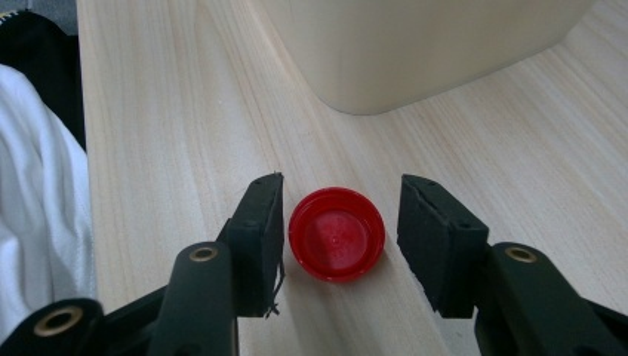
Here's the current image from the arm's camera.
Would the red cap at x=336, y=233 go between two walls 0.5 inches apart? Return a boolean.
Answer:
false
